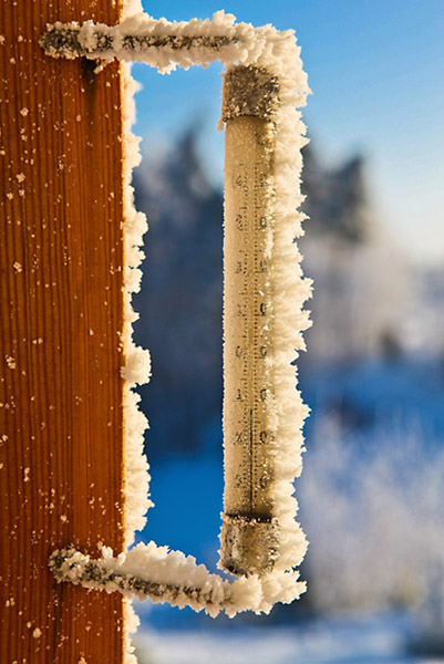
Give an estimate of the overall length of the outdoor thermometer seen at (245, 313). 0.234 metres
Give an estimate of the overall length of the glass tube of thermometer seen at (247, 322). 0.198 metres
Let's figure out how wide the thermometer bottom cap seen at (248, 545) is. 0.023 metres
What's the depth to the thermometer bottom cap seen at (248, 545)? 0.391 metres
